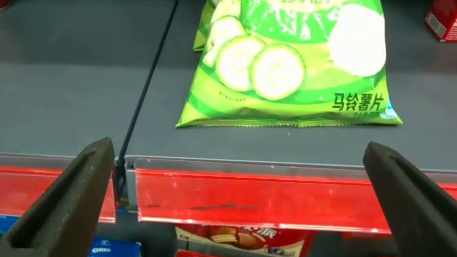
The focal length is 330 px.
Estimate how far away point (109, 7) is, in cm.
38.3
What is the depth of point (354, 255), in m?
0.585
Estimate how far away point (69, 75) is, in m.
0.295
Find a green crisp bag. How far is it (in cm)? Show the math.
Position in the image: (292, 70)
Edge pixels: (202, 53), (385, 53)
Size in the image = 385 - 202 = 183 px
Real size ≈ 12.3 cm
Depth = focal length × real size / size in the image = 330 × 12.3 / 183 = 22.2 cm
